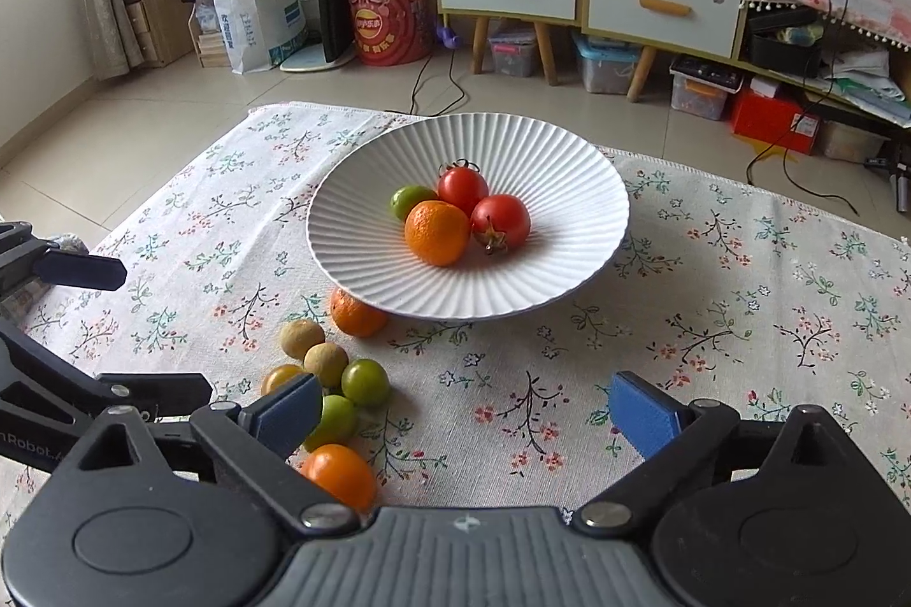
Q1. Reading the photo as a north-up map, which of the orange fruit located at <435, 227> or the orange tomato located at <336, 468> would you reach first when walking in from its southern edge?
A1. the orange tomato

Q2. Counting pixel rows from the top of the image, which of the orange fruit located at <435, 227> or the orange tomato located at <336, 468> has the higher row index?
A2. the orange tomato

